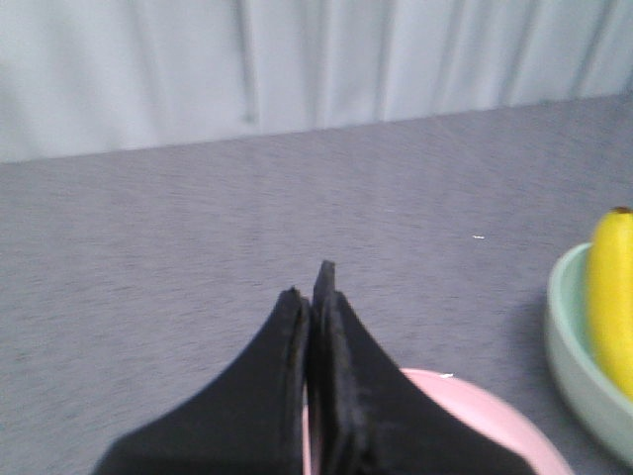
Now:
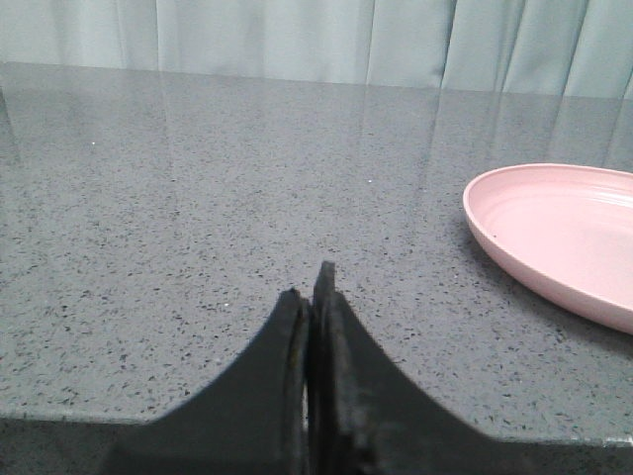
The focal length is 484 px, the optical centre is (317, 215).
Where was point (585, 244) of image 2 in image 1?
out of view
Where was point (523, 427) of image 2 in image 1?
out of view
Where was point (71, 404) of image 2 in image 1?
out of view
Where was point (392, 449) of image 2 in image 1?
on the gripper
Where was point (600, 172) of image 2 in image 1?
hidden
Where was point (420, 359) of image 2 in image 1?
out of view
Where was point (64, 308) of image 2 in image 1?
out of view
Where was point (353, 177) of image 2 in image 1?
hidden
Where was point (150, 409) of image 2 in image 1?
out of view
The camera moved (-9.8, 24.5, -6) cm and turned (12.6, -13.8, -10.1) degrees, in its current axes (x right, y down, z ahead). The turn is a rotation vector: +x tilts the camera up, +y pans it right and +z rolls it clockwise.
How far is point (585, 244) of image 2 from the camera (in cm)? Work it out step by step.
Match in image 1: out of view, so can't triangulate
Estimated depth ~ 31.4 cm
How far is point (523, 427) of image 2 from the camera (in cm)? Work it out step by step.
Match in image 1: out of view, so can't triangulate
Estimated depth ~ 18.5 cm
